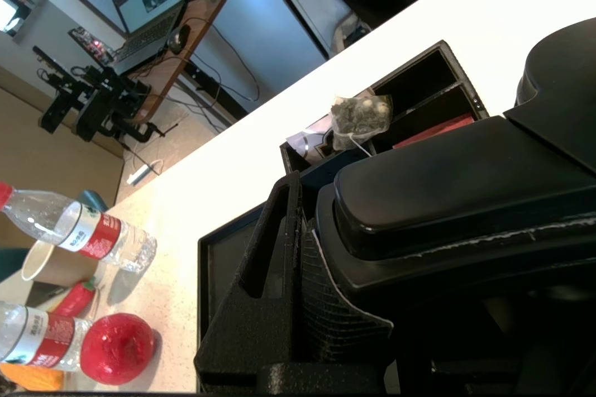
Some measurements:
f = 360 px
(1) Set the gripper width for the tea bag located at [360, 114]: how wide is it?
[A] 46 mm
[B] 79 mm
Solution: [A] 46 mm
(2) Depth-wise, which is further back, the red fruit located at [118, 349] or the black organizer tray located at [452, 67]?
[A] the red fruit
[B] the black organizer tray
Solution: [A] the red fruit
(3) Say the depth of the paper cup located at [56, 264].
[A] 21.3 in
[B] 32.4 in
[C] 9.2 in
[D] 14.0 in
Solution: [A] 21.3 in
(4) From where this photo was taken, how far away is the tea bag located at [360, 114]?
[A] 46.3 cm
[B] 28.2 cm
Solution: [B] 28.2 cm
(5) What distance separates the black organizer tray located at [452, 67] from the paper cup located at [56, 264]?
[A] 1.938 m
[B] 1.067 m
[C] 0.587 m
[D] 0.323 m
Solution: [C] 0.587 m
